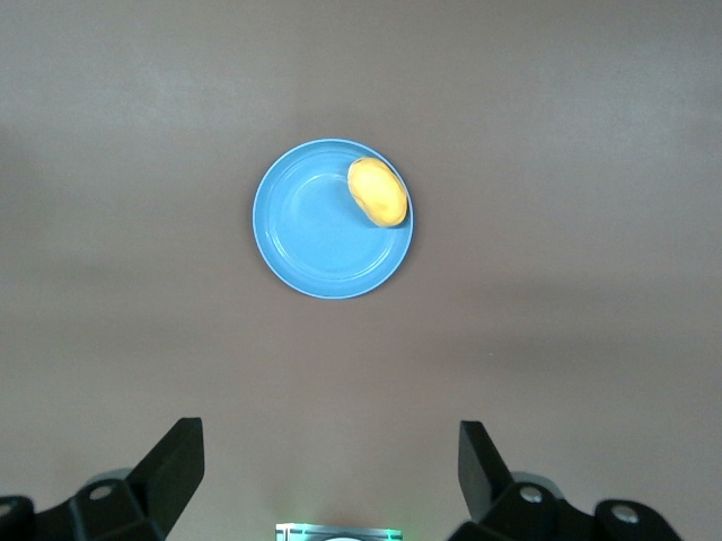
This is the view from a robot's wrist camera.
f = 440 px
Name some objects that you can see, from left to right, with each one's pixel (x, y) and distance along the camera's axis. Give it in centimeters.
- blue plate: [309, 229], 56.4 cm
- yellow mango: [372, 185], 49.9 cm

